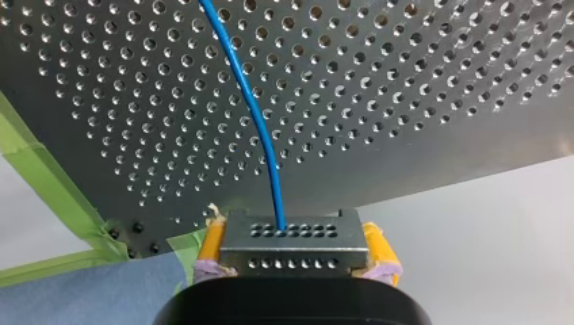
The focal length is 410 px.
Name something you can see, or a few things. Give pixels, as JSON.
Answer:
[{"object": "perforated metal connector", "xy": [291, 234]}, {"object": "thin blue cable", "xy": [253, 113]}]

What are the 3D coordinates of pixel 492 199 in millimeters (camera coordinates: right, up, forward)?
(183, -23, 369)

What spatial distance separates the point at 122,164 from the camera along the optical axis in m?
0.362

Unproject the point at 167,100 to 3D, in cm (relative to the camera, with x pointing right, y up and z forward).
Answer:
(-9.6, 5.8, 32.2)

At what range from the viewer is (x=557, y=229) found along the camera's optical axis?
1.268ft

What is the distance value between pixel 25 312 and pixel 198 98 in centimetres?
45.8

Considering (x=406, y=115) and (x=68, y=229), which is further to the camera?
(x=68, y=229)

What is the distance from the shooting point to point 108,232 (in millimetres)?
415

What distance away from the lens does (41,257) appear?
17.86 inches

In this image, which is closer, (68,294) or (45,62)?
(45,62)

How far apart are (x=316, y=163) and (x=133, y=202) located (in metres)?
0.179

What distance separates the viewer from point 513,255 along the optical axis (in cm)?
41.0

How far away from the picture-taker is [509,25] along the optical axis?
0.911ft

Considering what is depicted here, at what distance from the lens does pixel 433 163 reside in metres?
0.347

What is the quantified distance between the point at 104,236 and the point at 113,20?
8.79 inches

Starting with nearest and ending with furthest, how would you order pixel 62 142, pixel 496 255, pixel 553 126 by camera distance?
pixel 553 126, pixel 62 142, pixel 496 255

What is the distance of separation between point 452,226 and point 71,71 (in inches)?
14.02

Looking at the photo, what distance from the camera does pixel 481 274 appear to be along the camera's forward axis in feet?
1.408
